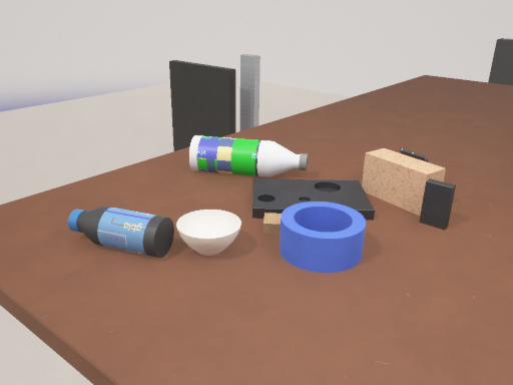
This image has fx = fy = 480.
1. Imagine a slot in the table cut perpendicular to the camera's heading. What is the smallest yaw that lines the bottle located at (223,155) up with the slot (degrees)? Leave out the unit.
11
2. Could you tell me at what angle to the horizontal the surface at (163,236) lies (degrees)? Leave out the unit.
90
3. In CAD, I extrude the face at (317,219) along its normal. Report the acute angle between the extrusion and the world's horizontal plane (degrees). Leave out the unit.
0
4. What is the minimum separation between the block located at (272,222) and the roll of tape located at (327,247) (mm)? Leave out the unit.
11
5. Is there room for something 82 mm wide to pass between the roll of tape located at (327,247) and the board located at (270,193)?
no
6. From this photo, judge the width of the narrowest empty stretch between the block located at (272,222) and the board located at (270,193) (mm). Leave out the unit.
14
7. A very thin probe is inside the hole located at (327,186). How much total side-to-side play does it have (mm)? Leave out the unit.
45
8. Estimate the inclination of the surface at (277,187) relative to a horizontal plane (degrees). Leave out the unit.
0
